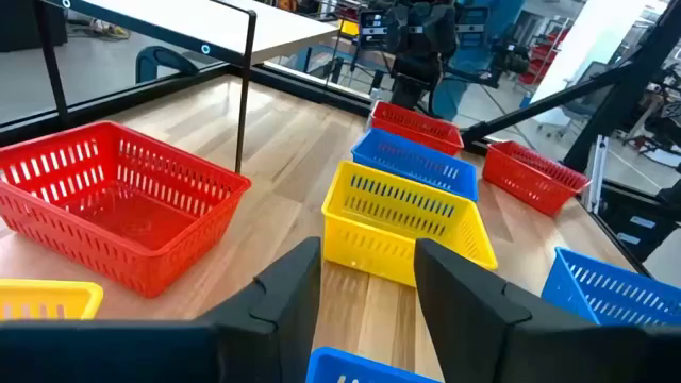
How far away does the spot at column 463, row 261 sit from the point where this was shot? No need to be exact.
Approx. 9 centimeters.
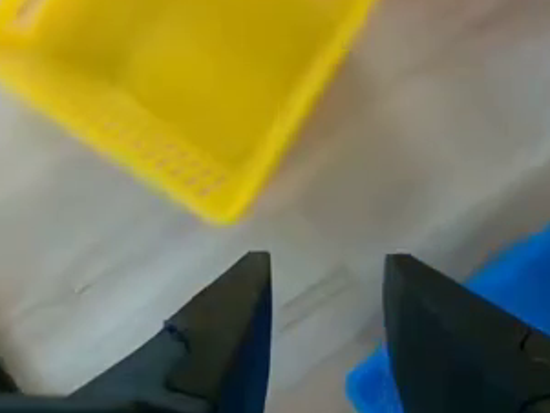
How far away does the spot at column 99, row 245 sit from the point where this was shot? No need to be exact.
Approx. 30 centimeters.
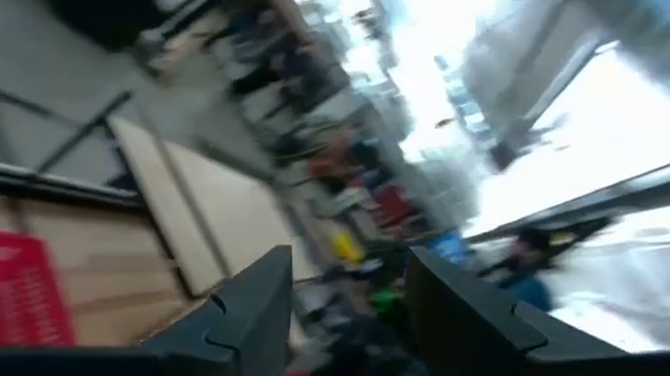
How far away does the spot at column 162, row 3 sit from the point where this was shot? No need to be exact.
Approx. 260 centimeters.
